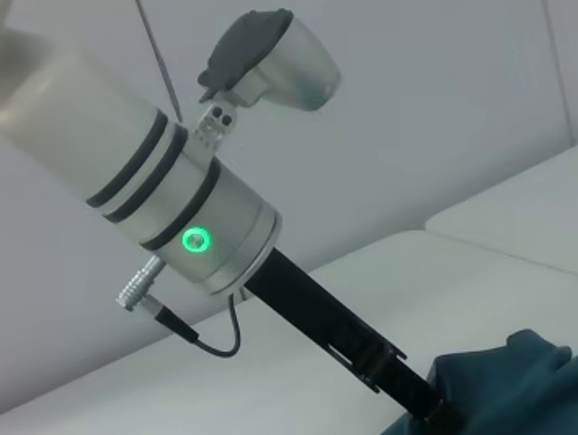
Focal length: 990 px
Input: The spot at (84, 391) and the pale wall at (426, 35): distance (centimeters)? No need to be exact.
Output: Estimated: 45 cm.
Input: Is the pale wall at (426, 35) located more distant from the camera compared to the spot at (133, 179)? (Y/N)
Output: Y.
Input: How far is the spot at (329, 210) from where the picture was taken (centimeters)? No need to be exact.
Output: About 93 cm from the camera.
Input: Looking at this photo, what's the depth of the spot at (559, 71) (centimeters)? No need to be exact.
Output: About 100 cm from the camera.
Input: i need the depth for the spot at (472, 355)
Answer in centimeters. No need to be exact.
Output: Estimated at 64 cm.
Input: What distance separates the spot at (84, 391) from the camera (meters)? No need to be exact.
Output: The spot at (84, 391) sits about 0.81 m away.
